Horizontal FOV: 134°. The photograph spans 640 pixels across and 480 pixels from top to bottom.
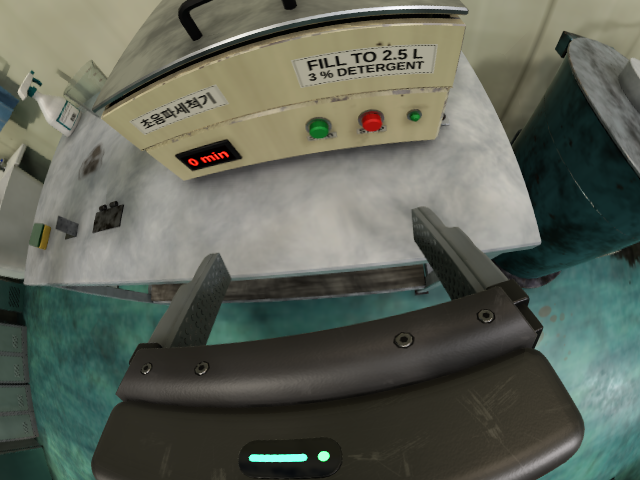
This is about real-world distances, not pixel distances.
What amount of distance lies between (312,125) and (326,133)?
1.8cm

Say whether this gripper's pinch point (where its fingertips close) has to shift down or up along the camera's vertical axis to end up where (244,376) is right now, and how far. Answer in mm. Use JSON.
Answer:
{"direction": "down", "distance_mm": 28}

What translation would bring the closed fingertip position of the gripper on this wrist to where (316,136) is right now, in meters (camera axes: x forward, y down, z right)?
(0.141, -0.120, -0.001)

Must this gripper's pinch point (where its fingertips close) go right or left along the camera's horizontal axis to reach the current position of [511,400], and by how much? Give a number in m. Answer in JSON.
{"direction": "right", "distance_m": 0.037}

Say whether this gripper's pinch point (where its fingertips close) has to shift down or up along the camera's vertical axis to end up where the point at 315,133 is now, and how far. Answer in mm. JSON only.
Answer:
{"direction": "up", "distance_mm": 121}

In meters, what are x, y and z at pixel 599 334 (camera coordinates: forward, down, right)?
(0.772, 0.459, 1.357)

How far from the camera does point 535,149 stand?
52.2 cm

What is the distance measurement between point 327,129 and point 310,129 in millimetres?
19

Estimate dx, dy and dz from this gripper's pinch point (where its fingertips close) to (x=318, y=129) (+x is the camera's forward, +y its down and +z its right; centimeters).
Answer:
(12.9, -12.4, 0.1)

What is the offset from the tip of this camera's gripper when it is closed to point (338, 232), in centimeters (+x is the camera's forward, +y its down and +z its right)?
(17.6, -1.2, 2.5)

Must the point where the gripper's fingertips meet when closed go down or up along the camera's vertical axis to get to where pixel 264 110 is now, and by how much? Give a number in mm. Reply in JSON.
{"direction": "up", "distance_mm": 140}

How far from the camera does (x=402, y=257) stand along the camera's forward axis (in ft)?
1.002

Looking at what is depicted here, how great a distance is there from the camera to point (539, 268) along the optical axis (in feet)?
2.442

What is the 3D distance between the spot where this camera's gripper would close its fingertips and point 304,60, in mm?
167

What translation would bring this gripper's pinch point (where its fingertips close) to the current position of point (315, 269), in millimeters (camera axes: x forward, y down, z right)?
(170, 31, -3)

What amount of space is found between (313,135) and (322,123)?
18mm

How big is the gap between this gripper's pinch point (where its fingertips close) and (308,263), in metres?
0.174

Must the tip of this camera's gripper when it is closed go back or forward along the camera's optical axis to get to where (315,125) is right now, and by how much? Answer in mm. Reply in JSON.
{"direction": "forward", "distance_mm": 129}

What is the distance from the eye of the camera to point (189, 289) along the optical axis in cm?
12.1

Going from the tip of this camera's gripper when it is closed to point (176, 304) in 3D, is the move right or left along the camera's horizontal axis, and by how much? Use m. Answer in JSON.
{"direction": "left", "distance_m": 0.064}
